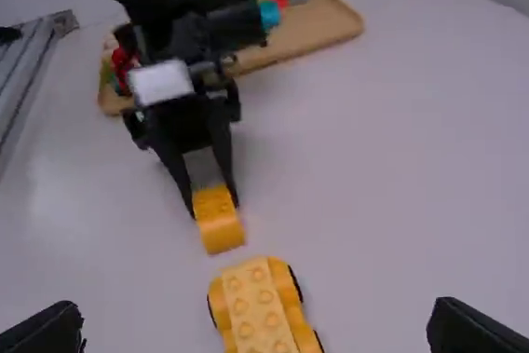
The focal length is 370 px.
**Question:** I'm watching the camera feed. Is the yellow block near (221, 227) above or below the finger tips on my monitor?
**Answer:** above

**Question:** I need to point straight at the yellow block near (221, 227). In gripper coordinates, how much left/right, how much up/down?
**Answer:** left by 2.8 cm, then down by 8.3 cm

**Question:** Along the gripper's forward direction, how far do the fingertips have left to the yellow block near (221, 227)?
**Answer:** 17.5 cm

